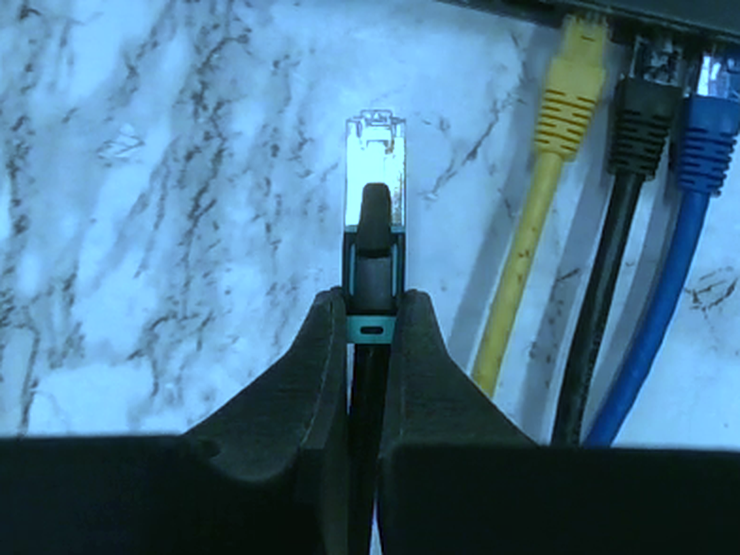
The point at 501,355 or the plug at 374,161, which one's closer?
Pretty sure it's the plug at 374,161.
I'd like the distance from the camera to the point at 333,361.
It's about 4.2 in away.
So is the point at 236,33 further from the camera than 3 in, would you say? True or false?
True
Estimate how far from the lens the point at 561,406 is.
6.6 in, roughly.
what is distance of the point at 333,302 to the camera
Roughly 5.4 in from the viewpoint.
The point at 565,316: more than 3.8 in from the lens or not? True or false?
True
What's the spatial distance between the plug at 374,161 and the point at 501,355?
Close to 2.2 in.
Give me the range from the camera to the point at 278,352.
Somewhere near 7.4 in.
